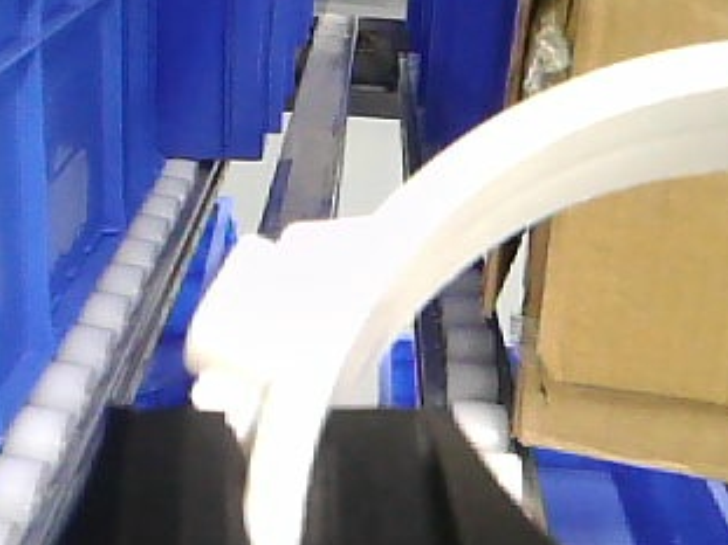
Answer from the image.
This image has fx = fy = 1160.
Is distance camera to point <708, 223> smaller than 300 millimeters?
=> no
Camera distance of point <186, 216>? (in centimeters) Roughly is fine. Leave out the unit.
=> 68
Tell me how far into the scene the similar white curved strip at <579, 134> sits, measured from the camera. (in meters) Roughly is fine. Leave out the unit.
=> 0.13
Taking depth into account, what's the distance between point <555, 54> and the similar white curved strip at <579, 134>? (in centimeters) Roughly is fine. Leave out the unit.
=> 28
